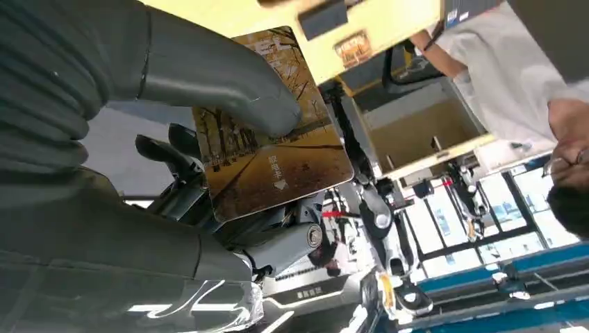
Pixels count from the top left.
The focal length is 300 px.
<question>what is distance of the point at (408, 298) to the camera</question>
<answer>Around 1.98 m</answer>
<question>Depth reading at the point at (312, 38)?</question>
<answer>Around 0.47 m</answer>
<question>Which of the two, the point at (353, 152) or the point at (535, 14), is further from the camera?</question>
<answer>The point at (353, 152)</answer>
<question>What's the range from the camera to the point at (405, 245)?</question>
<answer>Around 1.85 m</answer>
